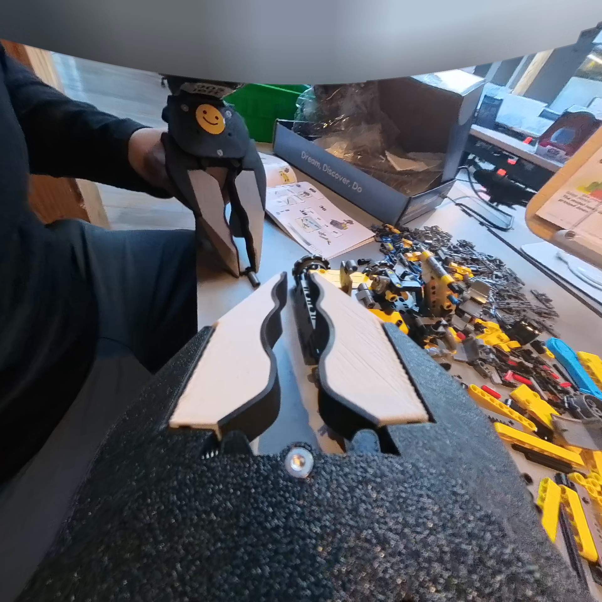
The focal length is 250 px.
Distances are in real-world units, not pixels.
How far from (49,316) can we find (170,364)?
249mm

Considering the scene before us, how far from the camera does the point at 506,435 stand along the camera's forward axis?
20.0 cm

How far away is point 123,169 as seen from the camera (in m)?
0.278

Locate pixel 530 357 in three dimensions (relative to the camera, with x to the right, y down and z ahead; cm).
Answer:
(24.7, 6.1, 27.2)

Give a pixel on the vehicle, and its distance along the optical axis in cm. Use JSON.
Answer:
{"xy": [344, 278], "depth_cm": 20.0}

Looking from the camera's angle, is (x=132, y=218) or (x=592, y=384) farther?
(x=132, y=218)

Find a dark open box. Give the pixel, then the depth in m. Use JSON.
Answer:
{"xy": [374, 182], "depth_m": 0.414}

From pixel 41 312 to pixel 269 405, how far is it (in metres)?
0.272

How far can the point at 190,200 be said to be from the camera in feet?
0.718

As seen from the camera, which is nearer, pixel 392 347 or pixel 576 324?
pixel 392 347

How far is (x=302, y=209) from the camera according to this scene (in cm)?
37.7

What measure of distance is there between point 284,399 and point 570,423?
24.9cm

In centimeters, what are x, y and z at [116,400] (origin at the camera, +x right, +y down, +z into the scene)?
(-18.2, 9.8, 24.9)

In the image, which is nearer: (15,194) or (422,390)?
(422,390)

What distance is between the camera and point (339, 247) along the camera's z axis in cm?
34.4

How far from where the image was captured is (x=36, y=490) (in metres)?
0.184

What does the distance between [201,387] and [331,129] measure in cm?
55.8

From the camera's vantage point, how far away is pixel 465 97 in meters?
0.309

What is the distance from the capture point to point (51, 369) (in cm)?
22.8
